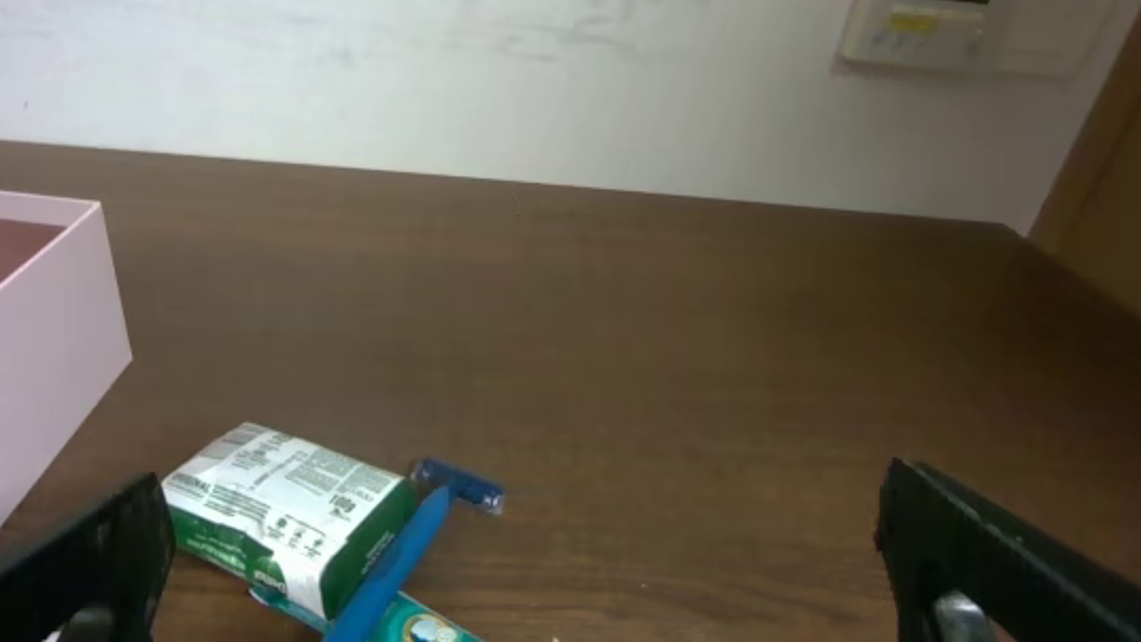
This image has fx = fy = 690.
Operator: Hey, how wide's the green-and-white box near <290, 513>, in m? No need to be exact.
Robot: 0.05
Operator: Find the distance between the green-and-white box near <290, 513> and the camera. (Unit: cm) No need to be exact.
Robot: 25
